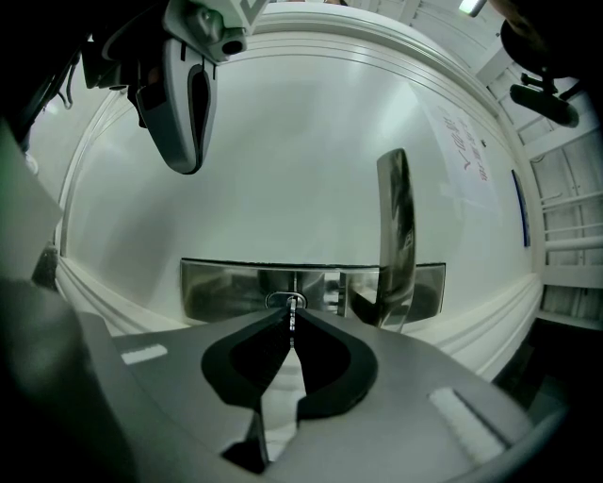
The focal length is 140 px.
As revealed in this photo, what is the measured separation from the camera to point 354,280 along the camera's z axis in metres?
0.128

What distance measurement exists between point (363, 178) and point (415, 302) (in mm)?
162

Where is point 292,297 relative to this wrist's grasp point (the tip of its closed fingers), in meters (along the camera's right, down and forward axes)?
(0.000, 0.003, 0.021)

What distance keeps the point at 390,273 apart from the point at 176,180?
0.833 feet

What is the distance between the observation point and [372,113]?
0.155m

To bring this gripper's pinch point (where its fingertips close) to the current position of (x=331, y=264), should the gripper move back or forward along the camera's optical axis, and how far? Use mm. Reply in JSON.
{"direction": "forward", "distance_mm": 37}

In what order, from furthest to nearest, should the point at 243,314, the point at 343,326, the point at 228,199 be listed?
the point at 228,199
the point at 243,314
the point at 343,326

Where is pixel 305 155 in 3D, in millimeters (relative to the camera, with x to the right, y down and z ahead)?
(6, -98, 153)

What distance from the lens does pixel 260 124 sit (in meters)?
0.154

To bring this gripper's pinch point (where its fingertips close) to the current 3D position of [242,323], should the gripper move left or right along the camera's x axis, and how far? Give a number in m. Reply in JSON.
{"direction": "left", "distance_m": 0.029}

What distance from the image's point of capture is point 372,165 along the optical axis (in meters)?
0.152

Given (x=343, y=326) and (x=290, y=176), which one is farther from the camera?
(x=290, y=176)

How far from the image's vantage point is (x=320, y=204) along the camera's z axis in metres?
0.149

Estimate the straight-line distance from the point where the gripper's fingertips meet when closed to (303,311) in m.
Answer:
0.014

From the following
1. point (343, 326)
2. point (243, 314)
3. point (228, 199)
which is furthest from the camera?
point (228, 199)

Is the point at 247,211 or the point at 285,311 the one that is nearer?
the point at 285,311

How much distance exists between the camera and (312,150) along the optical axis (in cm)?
15.3

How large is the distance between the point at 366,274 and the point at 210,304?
164mm

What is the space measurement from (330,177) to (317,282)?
11.3 centimetres

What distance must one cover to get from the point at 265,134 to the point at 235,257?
154 millimetres

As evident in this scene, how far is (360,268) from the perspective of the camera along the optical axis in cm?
14.2

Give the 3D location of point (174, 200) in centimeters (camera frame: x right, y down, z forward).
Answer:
(-16.4, -5.0, 14.6)

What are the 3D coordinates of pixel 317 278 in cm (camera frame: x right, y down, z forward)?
(1.7, 3.8, 13.0)

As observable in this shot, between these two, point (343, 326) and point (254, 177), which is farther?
point (254, 177)

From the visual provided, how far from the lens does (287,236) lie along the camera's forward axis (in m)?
0.146

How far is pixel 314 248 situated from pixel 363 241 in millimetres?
54

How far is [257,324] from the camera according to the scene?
0.252 feet
